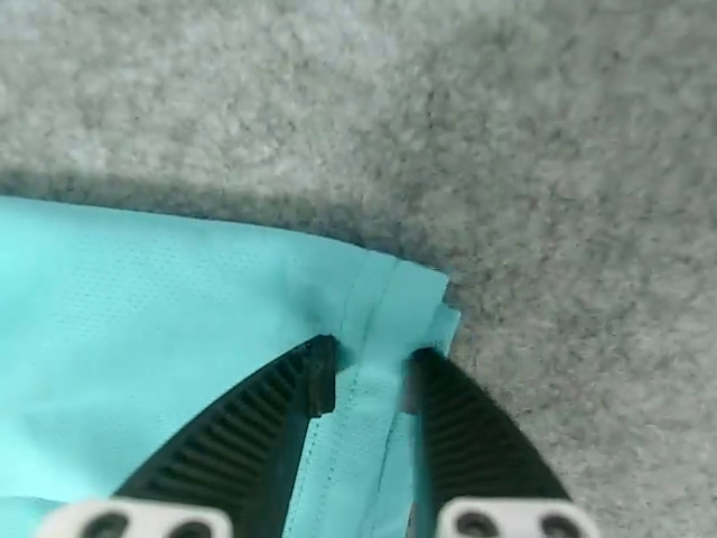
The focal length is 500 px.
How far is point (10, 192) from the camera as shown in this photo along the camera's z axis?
114 mm

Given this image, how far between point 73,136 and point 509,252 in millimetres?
99

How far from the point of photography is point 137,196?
0.113 m

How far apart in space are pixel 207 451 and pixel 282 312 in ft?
0.119

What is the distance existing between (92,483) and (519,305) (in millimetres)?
119

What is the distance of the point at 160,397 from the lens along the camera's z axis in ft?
0.410

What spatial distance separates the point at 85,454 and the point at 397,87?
4.67 inches

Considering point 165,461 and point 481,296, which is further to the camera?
point 481,296

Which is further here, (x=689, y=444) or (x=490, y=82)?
(x=689, y=444)

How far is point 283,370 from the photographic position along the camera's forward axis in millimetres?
112

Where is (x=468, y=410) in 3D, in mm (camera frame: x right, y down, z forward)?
(20, 28, 101)

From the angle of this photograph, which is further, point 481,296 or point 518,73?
point 481,296

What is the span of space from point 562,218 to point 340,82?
0.185 ft

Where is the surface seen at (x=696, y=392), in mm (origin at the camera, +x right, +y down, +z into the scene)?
(85, 32, 132)

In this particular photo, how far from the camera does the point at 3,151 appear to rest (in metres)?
0.110

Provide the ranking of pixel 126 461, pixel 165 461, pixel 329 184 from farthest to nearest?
pixel 126 461, pixel 329 184, pixel 165 461

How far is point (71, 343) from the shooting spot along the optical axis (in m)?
0.120

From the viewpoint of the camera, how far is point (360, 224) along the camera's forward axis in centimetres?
11.4

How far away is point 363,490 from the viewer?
0.133 metres

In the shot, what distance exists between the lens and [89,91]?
0.342 feet

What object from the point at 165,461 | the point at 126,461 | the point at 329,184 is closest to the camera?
the point at 165,461

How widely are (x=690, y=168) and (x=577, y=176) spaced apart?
0.93 inches

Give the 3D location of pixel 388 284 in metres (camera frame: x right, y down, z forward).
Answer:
(0.004, 0.003, 0.113)
